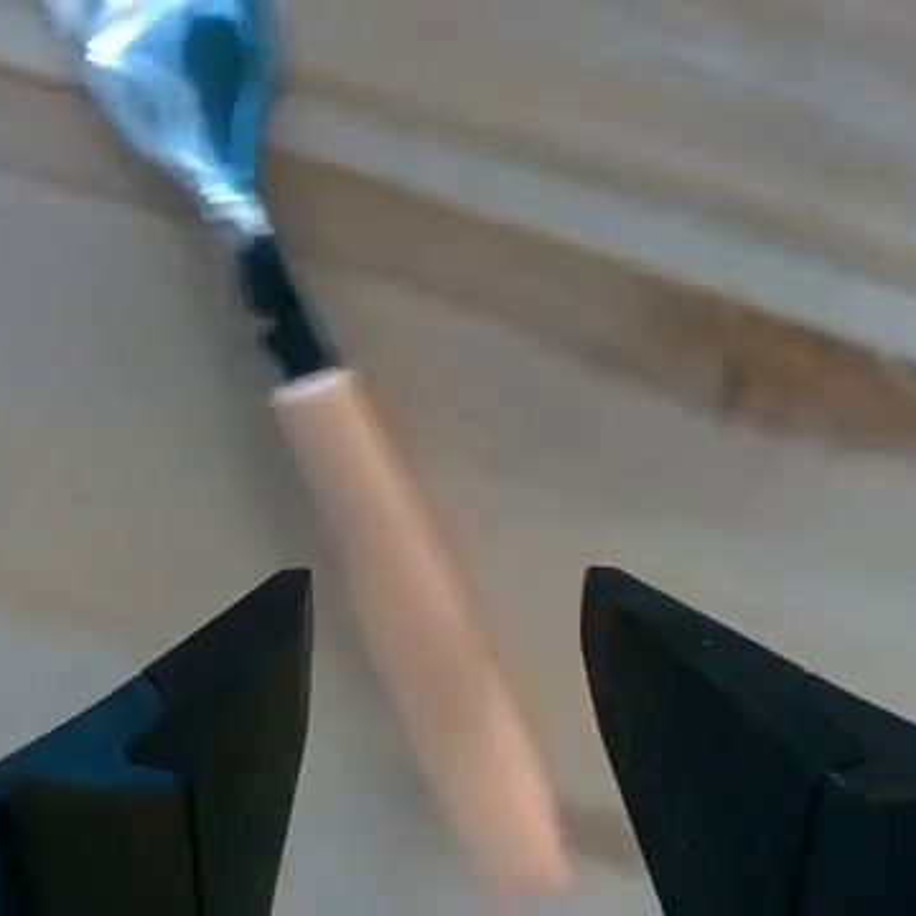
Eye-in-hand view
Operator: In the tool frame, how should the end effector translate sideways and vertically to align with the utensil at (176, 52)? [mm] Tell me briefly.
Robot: Go 34 millimetres to the left and 68 millimetres up.
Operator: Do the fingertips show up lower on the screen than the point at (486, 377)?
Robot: Yes.
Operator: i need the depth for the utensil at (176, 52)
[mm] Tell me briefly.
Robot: Approximately 97 millimetres.
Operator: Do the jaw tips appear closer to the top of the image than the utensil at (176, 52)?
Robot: No.
